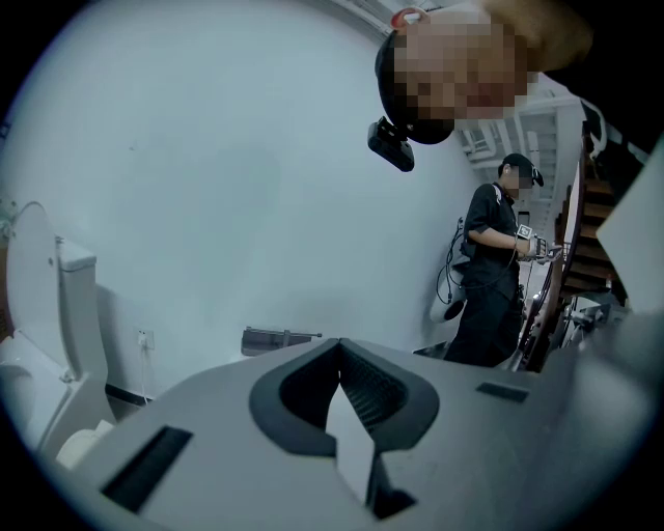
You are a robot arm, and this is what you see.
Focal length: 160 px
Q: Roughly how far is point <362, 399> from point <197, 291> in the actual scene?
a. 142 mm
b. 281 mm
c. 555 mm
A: c
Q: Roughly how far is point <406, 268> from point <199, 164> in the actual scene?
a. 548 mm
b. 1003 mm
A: b
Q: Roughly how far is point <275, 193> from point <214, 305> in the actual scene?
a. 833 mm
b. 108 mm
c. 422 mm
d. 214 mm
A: c
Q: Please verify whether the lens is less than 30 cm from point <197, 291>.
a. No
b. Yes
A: a
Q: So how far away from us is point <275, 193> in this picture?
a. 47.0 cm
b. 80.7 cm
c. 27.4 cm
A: a
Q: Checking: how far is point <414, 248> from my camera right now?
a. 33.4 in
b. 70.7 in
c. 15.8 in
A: a
